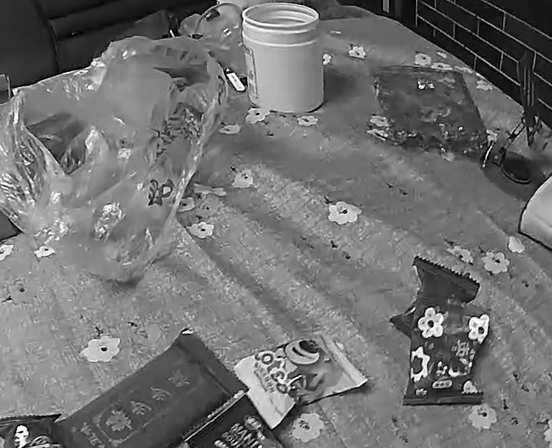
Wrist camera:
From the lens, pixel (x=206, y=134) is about 407 mm away.
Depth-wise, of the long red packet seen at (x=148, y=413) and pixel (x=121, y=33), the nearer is the long red packet seen at (x=148, y=413).
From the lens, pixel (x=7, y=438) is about 245 mm away.
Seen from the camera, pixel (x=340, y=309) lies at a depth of 343 mm.
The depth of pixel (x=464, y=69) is 641 mm.
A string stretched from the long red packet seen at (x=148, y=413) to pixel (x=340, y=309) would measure 150 mm.
